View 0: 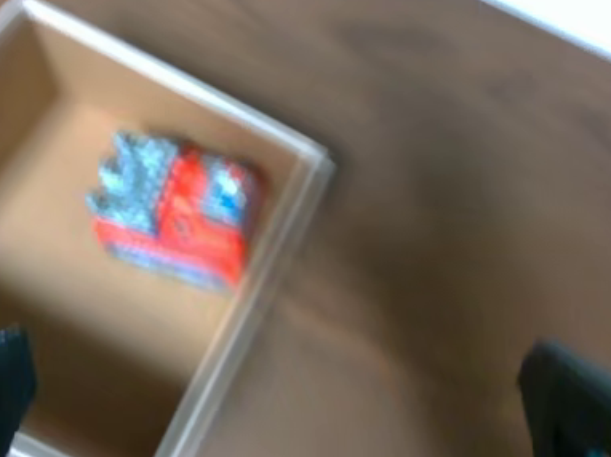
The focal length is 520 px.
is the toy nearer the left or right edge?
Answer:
left
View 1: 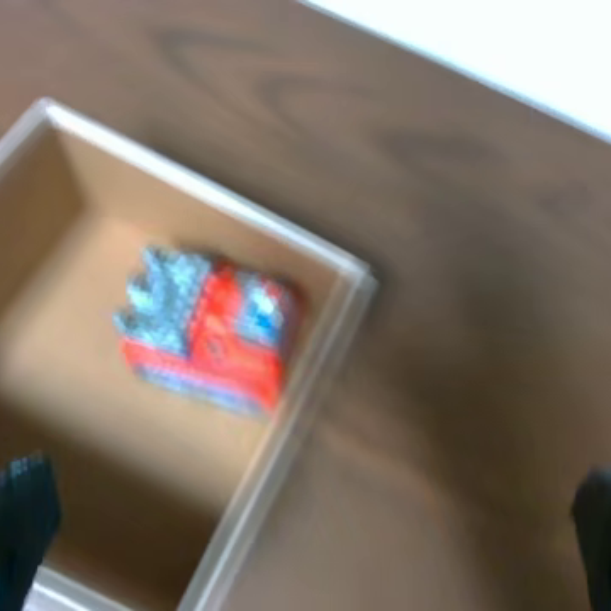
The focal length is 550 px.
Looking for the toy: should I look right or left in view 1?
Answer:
left
